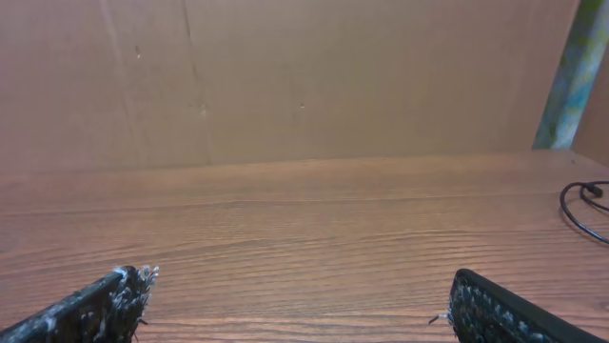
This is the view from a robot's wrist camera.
the surface at [193, 212] z-depth: 47.7 centimeters
the surface at [395, 146] camera range: 63.3 centimeters
lens-to-surface at [313, 201] distance: 49.3 centimeters
the surface at [395, 321] z distance from camera: 28.9 centimeters
depth to the surface at [458, 266]: 35.0 centimeters
the surface at [254, 68] depth estimate: 56.7 centimeters
depth at the surface at [586, 207]: 44.1 centimeters
